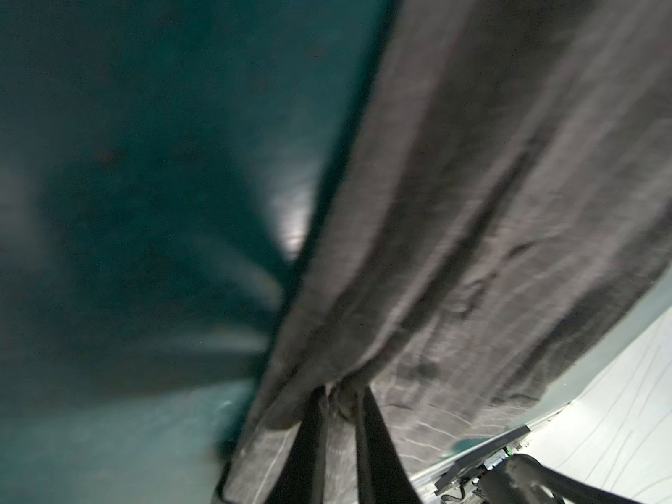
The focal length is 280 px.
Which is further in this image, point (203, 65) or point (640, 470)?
point (640, 470)

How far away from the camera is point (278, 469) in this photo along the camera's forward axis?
0.410 feet

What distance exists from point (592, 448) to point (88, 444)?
2.519 ft

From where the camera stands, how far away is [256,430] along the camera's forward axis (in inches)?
4.00

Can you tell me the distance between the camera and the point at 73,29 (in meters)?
0.035

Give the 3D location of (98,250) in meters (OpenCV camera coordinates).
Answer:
(-0.042, 0.000, 0.051)

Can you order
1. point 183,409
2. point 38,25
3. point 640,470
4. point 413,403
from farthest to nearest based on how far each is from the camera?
point 640,470
point 413,403
point 183,409
point 38,25

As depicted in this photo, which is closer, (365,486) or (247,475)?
(365,486)

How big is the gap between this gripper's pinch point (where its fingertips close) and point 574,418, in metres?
0.695

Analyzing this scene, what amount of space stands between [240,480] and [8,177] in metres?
0.126

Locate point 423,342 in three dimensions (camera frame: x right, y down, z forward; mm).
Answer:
(35, 34, 113)

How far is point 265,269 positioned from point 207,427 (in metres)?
0.061

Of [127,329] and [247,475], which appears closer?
[127,329]

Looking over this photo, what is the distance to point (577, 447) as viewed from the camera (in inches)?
21.40

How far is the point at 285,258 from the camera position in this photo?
0.069 m

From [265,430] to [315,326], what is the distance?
47mm

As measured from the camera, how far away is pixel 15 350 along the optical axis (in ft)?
0.178

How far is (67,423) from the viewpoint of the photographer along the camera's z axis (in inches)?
2.71

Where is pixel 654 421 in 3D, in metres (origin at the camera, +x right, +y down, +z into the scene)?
(0.528, 0.263, 0.463)

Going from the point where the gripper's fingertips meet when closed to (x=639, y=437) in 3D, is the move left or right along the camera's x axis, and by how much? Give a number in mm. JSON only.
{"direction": "right", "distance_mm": 516}

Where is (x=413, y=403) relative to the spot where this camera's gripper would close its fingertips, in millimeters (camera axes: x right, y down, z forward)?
(37, 22, 46)

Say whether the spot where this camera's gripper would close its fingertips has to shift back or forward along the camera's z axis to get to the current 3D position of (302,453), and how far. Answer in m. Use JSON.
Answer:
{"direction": "back", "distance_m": 0.026}

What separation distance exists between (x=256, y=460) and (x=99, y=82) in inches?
4.85

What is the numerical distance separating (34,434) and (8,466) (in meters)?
0.011

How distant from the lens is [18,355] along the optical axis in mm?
55

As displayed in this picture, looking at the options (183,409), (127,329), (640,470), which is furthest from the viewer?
(640,470)

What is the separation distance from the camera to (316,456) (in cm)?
6.9
